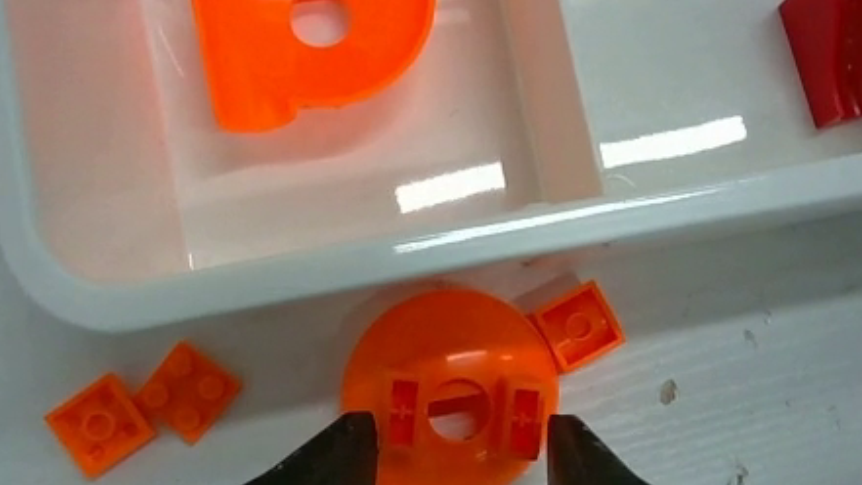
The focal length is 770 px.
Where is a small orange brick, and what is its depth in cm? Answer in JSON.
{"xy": [190, 390], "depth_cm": 16.1}
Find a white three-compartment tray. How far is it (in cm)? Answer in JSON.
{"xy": [499, 130], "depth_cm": 17.3}
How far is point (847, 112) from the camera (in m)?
0.177
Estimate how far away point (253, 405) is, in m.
0.165
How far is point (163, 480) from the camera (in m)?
0.161
